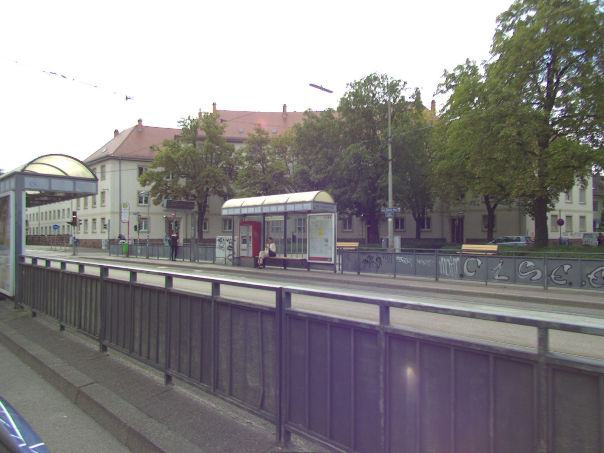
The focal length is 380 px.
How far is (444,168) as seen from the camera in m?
22.5

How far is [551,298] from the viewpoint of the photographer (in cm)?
781

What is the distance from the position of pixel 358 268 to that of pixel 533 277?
214 inches

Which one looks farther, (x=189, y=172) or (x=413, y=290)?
(x=189, y=172)

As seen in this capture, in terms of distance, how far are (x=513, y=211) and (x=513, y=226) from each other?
146cm

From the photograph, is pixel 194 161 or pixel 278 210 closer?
pixel 278 210

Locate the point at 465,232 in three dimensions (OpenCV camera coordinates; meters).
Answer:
(17.78, 0.61, 40.80)

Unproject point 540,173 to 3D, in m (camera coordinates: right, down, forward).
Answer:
(11.82, -2.54, 18.56)

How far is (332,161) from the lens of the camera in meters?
29.5

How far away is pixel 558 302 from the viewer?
7.70 m

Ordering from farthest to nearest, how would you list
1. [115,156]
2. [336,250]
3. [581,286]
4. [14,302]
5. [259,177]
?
1. [115,156]
2. [259,177]
3. [336,250]
4. [581,286]
5. [14,302]

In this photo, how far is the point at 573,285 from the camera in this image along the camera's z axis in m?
9.22

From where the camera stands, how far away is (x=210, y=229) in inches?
1846

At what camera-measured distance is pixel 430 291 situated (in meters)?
9.48

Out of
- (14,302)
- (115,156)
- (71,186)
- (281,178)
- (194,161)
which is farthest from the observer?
(115,156)

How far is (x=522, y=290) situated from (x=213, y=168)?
114 ft

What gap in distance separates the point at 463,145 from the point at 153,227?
3553cm

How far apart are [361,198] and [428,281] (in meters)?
14.3

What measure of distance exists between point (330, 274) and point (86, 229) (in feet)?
147

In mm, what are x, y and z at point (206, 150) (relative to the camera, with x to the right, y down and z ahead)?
(-10173, -7836, 40106)

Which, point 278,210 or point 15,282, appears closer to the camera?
point 15,282

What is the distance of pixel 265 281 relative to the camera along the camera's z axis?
1231cm

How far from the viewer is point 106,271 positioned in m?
16.6
